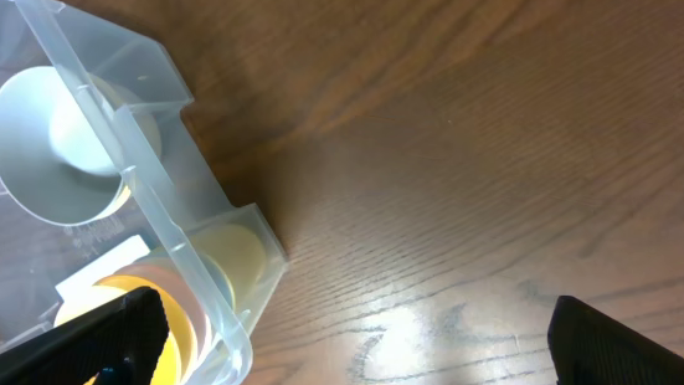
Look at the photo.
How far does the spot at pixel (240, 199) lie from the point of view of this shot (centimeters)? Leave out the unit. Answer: 35.9
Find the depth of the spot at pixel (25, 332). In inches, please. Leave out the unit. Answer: 17.4
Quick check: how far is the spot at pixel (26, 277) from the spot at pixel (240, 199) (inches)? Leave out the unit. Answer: 10.3
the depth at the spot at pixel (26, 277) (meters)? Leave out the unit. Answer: 0.426
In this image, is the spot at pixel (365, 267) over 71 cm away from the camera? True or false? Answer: false
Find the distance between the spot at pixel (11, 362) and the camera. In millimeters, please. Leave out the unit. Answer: 69
